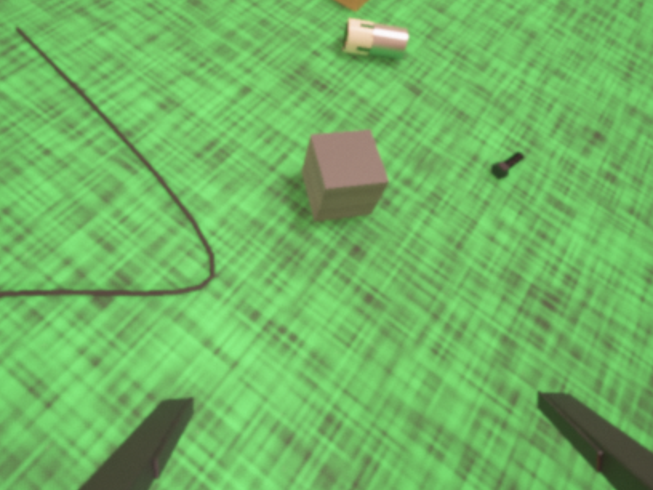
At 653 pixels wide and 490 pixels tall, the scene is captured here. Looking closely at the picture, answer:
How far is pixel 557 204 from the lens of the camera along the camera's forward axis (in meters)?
0.372

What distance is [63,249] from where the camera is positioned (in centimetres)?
28.4

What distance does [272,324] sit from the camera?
0.288m

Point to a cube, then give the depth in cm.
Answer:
(343, 175), 29.5 cm

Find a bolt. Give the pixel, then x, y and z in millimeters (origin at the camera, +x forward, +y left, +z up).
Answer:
(504, 168), at (362, -135, 58)

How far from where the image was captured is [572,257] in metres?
0.352

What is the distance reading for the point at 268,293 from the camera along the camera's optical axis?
296 millimetres

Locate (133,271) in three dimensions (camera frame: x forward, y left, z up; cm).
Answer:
(28.6, 11.6, -1.5)

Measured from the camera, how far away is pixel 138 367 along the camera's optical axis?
0.865 ft

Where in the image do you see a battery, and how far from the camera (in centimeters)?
[375,39], 38.7 centimeters

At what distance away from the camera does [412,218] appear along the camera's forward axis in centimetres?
34.1

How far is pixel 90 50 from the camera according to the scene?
0.354 metres
